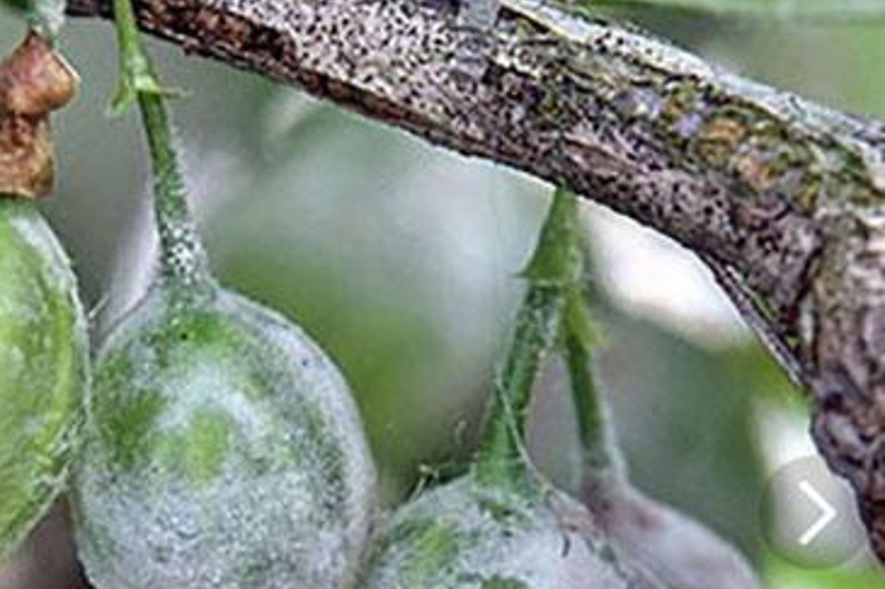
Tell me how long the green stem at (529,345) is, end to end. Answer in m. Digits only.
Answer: 0.013
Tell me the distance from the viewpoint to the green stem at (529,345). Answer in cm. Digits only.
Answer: 18.6
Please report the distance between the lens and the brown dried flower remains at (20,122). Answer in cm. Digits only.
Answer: 16.3
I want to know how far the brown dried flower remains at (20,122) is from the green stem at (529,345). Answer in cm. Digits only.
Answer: 3.3
